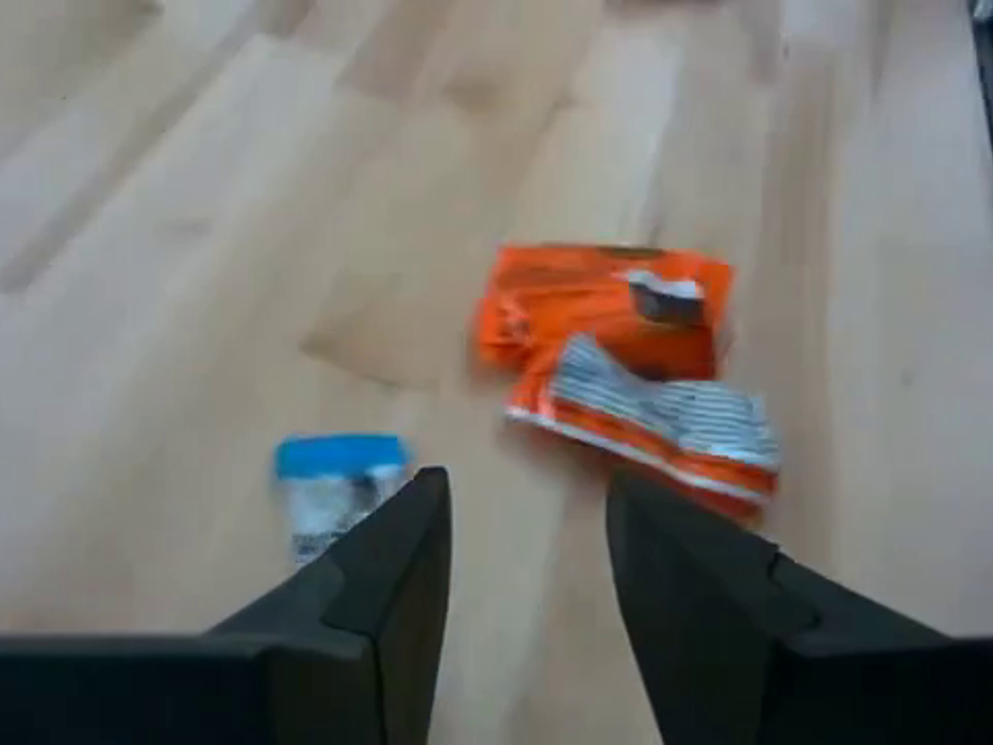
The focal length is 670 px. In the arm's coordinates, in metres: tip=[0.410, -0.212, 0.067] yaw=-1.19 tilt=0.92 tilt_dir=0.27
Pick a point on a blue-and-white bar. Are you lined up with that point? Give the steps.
Blue-and-white bar: at (336, 487)
Going straight down, the gripper lands at: (471, 604)
Gap right in the picture: about -0.035 m
Gap up in the picture: about 0.027 m
Picture right, in the arm's axes = (cos(yaw), sin(yaw)) = (cos(-1.19), sin(-1.19)) = (0.372, -0.928)
Picture up, in the arm's axes = (-sin(yaw), cos(yaw)) = (0.928, 0.372)
Move = gap right * picture right + gap up * picture up = -0.035 * (0.372, -0.928) + 0.027 * (0.928, 0.372) = (0.012, 0.043) m
Goal = tip + move = (0.410, -0.212) + (0.012, 0.043) = (0.422, -0.169) m
Length of the move = sqrt(0.012^2 + 0.043^2) = 0.045 m
Lined up (within 0.02 m)? 0.045 >= 0.02, so no
